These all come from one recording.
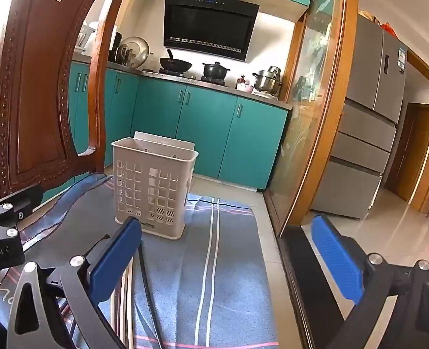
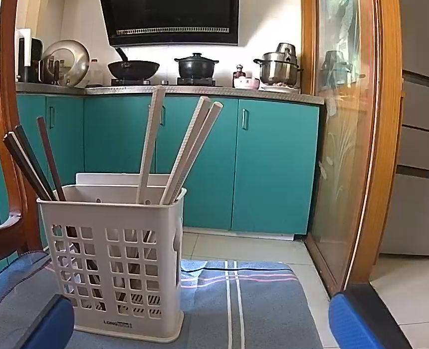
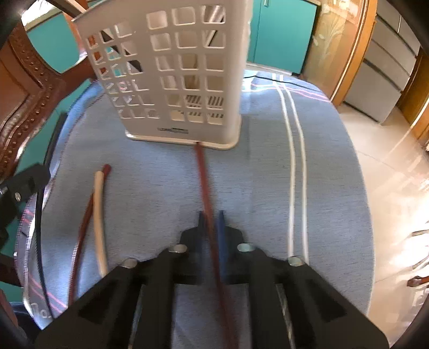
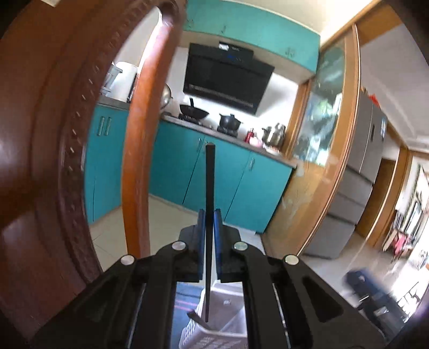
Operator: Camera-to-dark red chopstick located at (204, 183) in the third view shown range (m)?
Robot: approximately 0.15 m
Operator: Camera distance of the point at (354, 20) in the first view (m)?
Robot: approximately 0.83 m
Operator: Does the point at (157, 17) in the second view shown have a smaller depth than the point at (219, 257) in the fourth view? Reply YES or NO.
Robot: NO
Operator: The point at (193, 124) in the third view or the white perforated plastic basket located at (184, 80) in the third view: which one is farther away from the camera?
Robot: the point at (193, 124) in the third view
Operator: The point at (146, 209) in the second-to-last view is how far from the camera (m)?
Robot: approximately 0.13 m
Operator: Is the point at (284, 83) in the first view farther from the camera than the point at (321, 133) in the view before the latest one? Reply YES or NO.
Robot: YES
